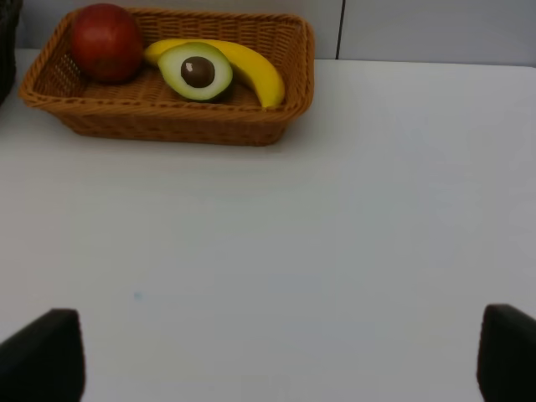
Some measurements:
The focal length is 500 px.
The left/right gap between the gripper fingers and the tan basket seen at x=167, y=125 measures 10.5 cm left.
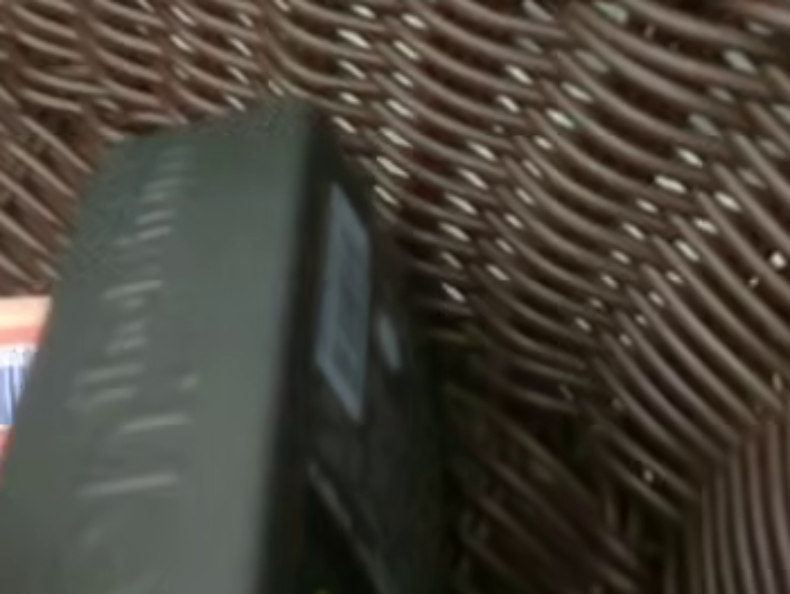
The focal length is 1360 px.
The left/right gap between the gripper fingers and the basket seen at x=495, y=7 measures 2.6 cm right.
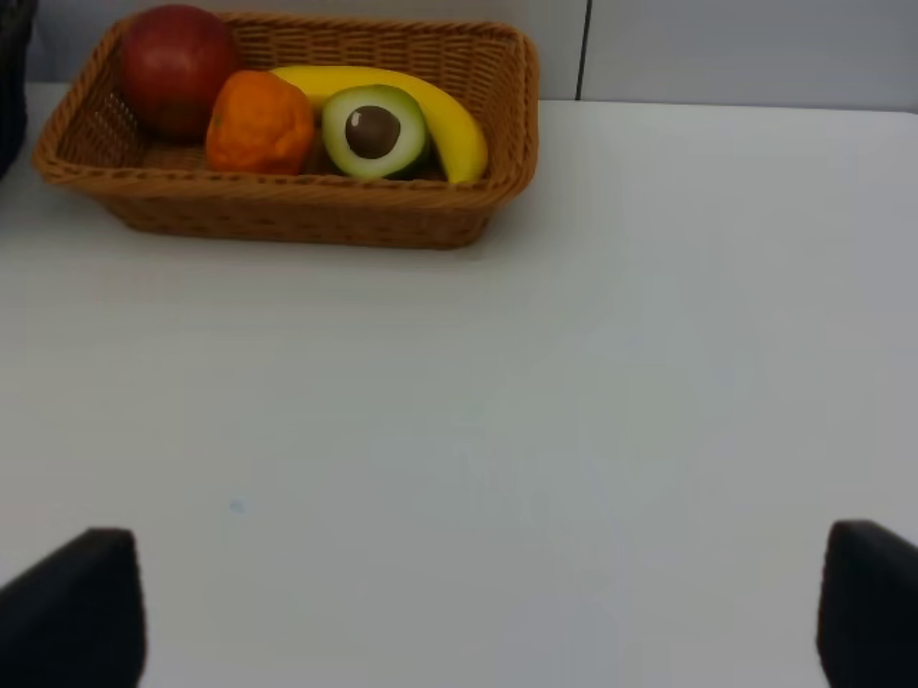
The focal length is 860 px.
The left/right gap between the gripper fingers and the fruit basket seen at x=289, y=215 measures 10.4 cm left.
